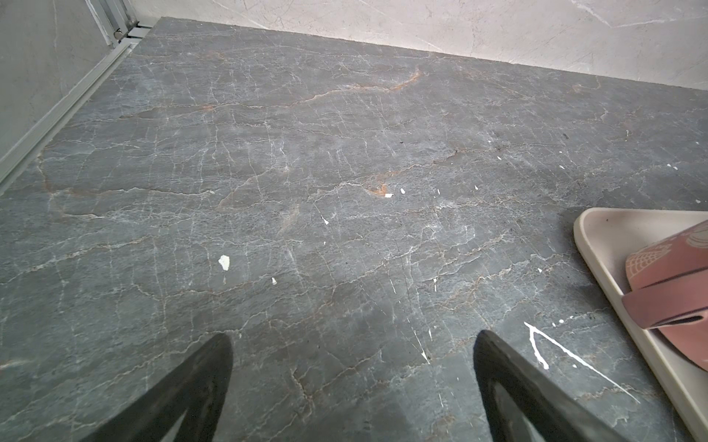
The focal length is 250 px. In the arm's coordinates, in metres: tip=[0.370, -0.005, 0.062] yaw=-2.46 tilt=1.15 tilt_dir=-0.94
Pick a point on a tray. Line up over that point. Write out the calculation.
Tray: pixel (613, 232)
Spot straight below the gripper: (342, 372)
Error right in the image ≈ 0.232 m
Error up in the image ≈ 0.100 m
Image right, in the arm's axes = (cos(yaw), sin(yaw)) = (cos(-2.46), sin(-2.46)) = (-0.777, -0.630)
Image up, in the arm's axes = (-sin(yaw), cos(yaw)) = (0.630, -0.777)
Move = error right * image right + error up * image up = 0.232 * (-0.777, -0.630) + 0.100 * (0.630, -0.777) = (-0.117, -0.224) m
Target = tip + move = (0.370, -0.005) + (-0.117, -0.224) = (0.253, -0.229) m
Distance to move = sqrt((-0.117)^2 + (-0.224)^2) = 0.253 m
Lined up already (within 0.02 m)? 0.253 >= 0.02, so no
